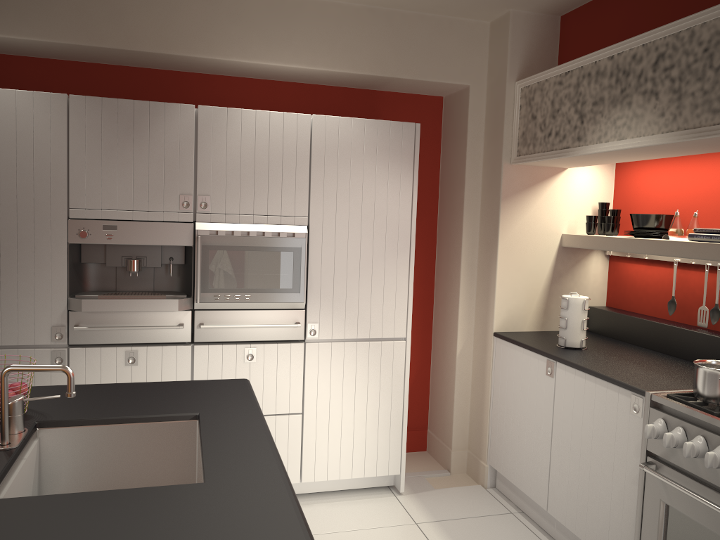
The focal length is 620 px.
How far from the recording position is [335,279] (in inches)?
142

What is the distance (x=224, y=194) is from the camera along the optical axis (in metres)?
3.39

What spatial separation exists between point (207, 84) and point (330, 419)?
7.39 feet

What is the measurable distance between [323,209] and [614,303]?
2035 millimetres

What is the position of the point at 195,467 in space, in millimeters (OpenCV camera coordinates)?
(-555, 679, 2099)

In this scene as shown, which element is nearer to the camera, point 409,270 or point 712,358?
point 712,358

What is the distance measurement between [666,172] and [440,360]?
1907 mm

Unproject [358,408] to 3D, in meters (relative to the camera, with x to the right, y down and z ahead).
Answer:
(-0.01, 0.85, 3.72)

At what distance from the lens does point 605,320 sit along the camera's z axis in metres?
3.97

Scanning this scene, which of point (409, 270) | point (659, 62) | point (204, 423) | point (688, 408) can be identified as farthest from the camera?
point (409, 270)

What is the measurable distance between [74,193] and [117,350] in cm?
84

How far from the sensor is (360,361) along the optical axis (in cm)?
369

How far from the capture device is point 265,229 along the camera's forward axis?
3.45 meters

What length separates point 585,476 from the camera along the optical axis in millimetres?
3061

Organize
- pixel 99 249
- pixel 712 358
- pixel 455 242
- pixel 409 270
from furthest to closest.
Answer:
pixel 455 242, pixel 409 270, pixel 99 249, pixel 712 358

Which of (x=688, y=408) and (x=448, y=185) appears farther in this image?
(x=448, y=185)

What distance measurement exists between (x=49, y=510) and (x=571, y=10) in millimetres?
3749

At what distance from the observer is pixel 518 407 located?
367 centimetres

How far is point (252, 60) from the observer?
3.67m

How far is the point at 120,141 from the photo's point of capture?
323cm

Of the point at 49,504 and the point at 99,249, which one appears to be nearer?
the point at 49,504

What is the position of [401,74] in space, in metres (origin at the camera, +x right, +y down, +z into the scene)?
(0.26, -1.20, 3.92)

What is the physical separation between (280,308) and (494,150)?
5.55 ft
